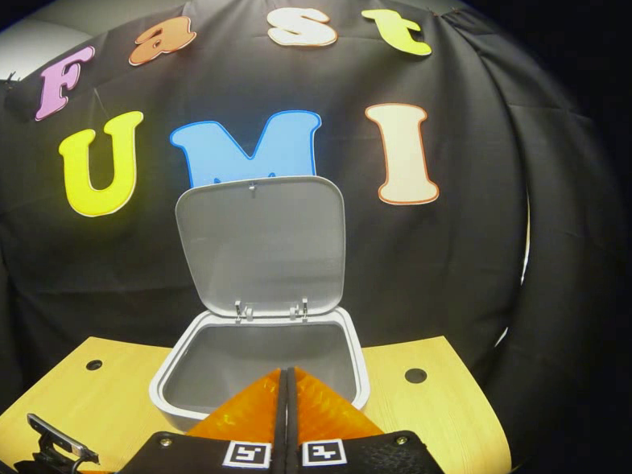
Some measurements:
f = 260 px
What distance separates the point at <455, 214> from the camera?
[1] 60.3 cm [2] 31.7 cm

1

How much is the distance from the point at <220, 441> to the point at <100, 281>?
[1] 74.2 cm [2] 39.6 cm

1

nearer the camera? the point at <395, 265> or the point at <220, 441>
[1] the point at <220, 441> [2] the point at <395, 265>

1

